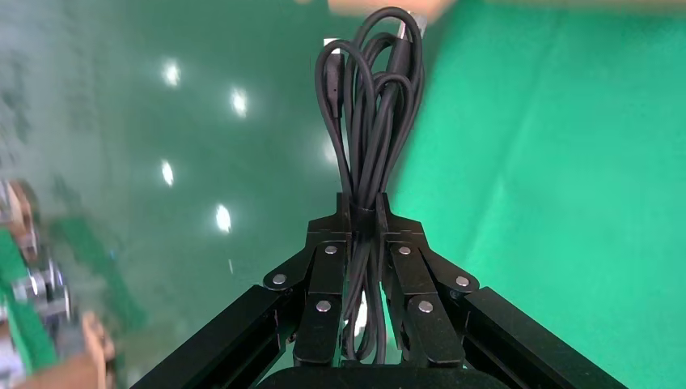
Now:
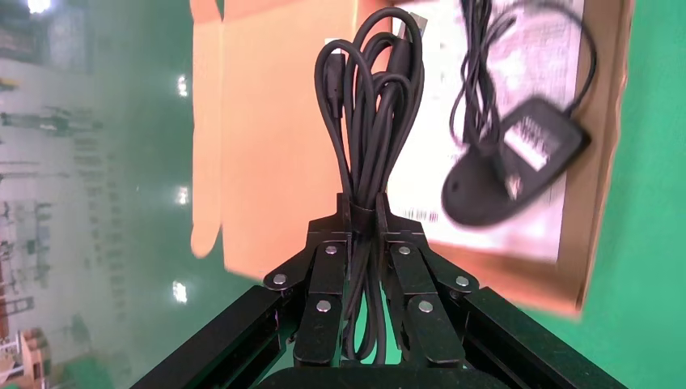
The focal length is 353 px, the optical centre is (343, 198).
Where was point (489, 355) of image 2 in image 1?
on the gripper
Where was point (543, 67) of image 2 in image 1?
out of view
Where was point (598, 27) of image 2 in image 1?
out of view
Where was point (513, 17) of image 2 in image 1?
out of view
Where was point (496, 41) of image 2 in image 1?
out of view
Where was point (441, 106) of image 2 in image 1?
out of view
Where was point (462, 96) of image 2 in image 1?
out of view
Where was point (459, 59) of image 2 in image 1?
out of view
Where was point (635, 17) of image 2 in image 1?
out of view
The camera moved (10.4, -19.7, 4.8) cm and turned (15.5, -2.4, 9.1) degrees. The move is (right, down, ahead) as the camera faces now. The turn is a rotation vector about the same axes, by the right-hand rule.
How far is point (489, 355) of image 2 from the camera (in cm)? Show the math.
Match in image 1: it moves with the camera, so can't triangulate
Depth by eye ≈ 9.6 cm
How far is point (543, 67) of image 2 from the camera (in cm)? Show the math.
Match in image 1: out of view, so can't triangulate
Depth by eye ≈ 24.2 cm
